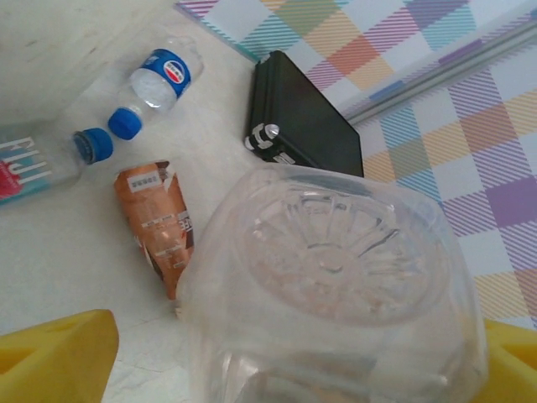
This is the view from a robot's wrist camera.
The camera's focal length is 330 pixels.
Required end-effector translation to the blue-capped bottle seen at (153, 88)?
[A] right by 4.7 inches, down by 1.1 inches and forward by 12.1 inches [B] left by 4.7 inches, up by 1.1 inches and forward by 12.1 inches [C] right by 4.7 inches, up by 1.1 inches and forward by 12.1 inches [D] left by 4.7 inches, down by 1.1 inches and forward by 12.1 inches
B
hand lined up w/ the blue label seen at (163, 62) to within 2 inches?
[A] No [B] Yes
A
The blue label seen at (163, 62): how far in front of the fingers, along the direction the hand points?
[A] 19.9 inches [B] 13.2 inches
B
